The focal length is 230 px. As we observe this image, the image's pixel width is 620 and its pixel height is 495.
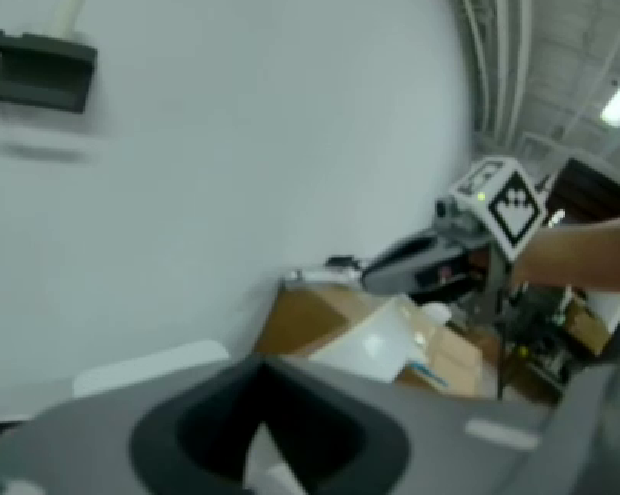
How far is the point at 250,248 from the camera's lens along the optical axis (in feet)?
2.297

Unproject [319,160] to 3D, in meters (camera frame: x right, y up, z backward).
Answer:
(0.037, 0.289, -0.753)

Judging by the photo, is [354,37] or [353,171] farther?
[353,171]

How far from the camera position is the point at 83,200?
0.297 meters

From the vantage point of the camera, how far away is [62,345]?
1.140ft

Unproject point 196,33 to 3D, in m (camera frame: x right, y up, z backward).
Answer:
(-0.195, 0.415, -0.307)

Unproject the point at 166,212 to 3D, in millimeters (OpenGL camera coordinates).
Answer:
(-314, 78, -446)

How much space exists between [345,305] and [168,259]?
0.618 meters

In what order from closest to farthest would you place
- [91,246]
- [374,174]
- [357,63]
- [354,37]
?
[91,246], [354,37], [357,63], [374,174]

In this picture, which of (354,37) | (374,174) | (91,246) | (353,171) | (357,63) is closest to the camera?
(91,246)

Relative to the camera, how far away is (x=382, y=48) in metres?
0.721

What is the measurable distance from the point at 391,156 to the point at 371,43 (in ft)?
1.881

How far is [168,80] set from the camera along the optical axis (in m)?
0.320

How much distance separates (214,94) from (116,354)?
0.736 meters

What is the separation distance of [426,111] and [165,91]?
149.4 cm

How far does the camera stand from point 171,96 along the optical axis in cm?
33.9

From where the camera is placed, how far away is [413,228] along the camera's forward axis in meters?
2.205

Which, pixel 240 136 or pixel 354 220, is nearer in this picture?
pixel 240 136

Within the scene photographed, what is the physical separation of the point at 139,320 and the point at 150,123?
50.1 cm

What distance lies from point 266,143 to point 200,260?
36.2 centimetres

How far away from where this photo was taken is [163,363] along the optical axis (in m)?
0.458

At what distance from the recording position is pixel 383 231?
156.6 centimetres

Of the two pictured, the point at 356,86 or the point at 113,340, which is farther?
the point at 356,86
